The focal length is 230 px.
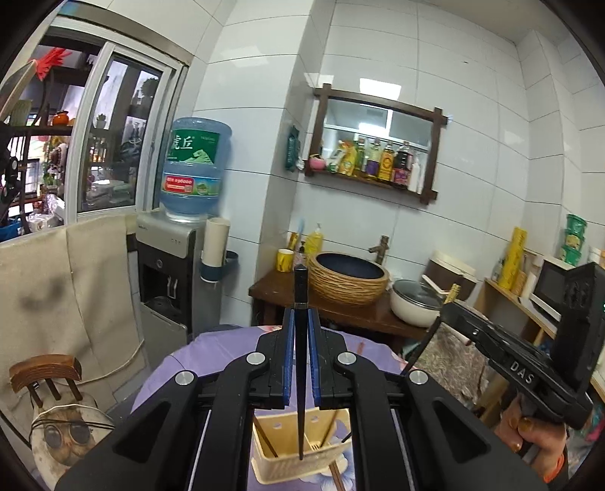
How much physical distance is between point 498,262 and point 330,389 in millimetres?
1575

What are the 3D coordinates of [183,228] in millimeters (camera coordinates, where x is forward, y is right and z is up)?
(748, -421, 91)

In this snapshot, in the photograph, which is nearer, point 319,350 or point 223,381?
point 223,381

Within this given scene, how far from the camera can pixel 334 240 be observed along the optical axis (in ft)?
4.327

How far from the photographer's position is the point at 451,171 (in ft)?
3.506

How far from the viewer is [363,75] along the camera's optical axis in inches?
41.21

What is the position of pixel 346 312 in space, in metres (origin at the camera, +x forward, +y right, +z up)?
(0.918, 0.180, -0.240)

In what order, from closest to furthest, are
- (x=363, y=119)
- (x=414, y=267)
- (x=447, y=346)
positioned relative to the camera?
(x=447, y=346), (x=363, y=119), (x=414, y=267)

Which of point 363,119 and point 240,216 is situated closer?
point 240,216

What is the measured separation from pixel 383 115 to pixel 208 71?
3.258 ft

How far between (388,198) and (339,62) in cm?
91.6

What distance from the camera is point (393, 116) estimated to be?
42.42 inches

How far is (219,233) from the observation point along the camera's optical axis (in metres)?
0.795

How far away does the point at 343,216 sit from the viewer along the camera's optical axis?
4.199 feet

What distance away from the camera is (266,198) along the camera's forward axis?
37.22 inches

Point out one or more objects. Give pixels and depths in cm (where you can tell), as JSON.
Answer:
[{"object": "dark chopstick", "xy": [301, 377]}, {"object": "wall shelf", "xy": [374, 185], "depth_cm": 114.1}, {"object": "purple floral cloth", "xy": [212, 340], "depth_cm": 57.7}, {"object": "cream utensil basket", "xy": [287, 456]}, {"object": "dispenser", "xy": [166, 272], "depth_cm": 81.2}, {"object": "blue water bottle", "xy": [193, 170]}]

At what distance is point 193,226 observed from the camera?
779mm

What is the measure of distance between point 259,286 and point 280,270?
0.242 metres
